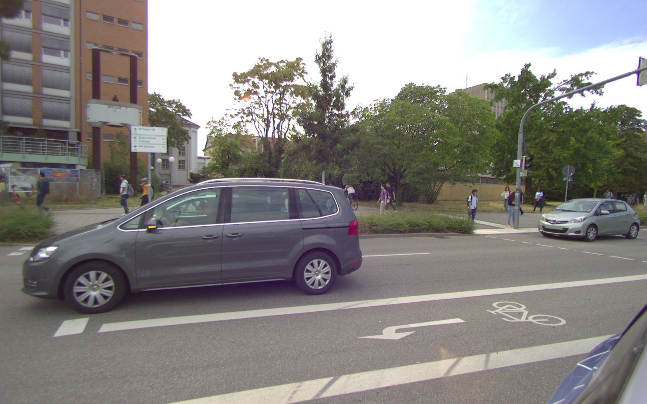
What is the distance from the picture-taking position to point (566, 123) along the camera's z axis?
85.8 ft

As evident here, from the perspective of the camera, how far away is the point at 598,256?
27.7 feet

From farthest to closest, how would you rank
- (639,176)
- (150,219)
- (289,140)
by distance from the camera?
1. (639,176)
2. (289,140)
3. (150,219)

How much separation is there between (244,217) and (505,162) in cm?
3351

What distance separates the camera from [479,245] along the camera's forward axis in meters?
10.0

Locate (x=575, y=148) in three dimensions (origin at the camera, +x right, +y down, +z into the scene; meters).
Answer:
(18.71, -3.51, 24.41)

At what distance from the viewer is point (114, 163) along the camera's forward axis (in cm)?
2861

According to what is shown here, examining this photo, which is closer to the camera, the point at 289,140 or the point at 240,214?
the point at 240,214

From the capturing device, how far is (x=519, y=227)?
14841 mm

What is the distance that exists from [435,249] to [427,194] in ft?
69.0

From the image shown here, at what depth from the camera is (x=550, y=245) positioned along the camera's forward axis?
404 inches

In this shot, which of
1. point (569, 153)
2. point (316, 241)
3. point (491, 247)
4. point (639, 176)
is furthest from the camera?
point (639, 176)

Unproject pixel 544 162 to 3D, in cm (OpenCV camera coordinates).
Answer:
(1770, -268, 2624)

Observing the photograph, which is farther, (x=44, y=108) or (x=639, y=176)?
(x=44, y=108)

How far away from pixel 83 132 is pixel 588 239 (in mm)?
49908

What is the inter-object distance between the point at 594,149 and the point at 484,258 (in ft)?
79.6

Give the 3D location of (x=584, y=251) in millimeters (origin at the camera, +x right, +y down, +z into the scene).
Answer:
(7265, 1408, 9164)

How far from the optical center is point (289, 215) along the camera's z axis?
4.99 metres

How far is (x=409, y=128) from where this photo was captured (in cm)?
1843

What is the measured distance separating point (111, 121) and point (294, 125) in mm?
19965

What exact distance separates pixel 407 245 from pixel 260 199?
6.06 m

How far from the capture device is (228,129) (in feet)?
158

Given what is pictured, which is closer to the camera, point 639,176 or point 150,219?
point 150,219
